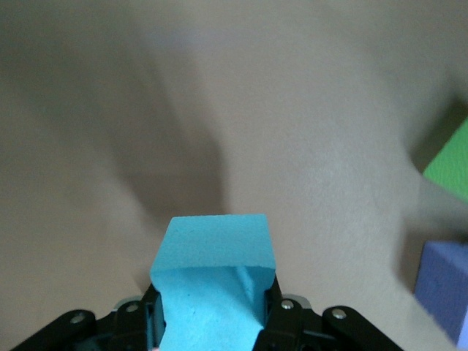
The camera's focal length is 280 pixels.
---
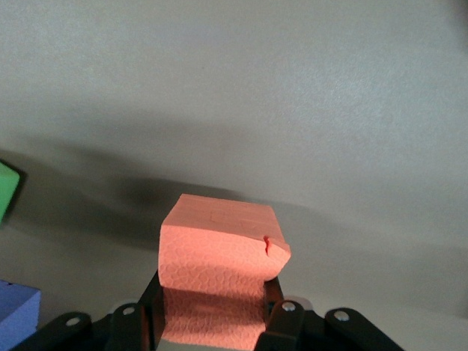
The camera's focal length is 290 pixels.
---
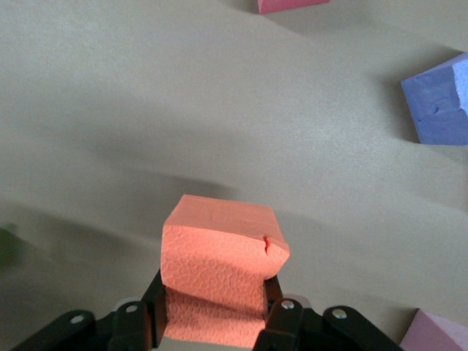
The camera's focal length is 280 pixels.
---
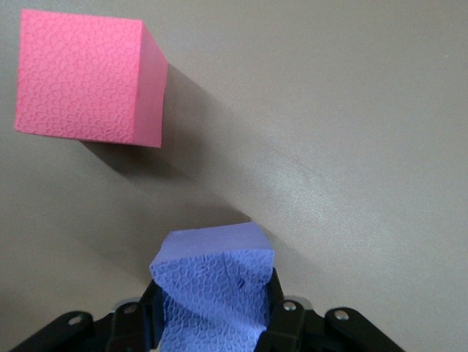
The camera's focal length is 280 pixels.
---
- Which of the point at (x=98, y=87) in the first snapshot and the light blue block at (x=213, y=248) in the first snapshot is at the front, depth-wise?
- the light blue block at (x=213, y=248) in the first snapshot
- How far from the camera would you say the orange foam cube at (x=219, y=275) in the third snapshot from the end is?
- 131 millimeters
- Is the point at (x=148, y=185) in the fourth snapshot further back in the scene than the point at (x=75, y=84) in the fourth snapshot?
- yes
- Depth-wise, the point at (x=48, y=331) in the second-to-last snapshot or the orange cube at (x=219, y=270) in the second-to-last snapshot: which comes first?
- the point at (x=48, y=331) in the second-to-last snapshot
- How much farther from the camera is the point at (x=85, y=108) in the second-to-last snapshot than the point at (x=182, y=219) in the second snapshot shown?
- 115 millimeters
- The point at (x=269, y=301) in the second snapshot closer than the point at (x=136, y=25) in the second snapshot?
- yes
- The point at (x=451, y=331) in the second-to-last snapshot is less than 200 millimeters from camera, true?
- no
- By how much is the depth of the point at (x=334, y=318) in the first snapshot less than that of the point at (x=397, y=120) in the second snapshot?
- 121 millimeters
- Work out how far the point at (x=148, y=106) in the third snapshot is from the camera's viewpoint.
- 250 millimeters
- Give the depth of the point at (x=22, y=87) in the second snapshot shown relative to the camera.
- 231 millimeters
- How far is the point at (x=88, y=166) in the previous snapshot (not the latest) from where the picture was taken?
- 260 millimeters
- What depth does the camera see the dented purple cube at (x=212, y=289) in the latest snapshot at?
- 130 millimeters
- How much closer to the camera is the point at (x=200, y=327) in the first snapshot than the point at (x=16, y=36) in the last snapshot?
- 63 millimeters
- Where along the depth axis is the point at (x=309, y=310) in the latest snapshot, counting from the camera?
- 120 millimeters
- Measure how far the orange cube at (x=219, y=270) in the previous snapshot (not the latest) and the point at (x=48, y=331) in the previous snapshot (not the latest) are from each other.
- 68 millimeters
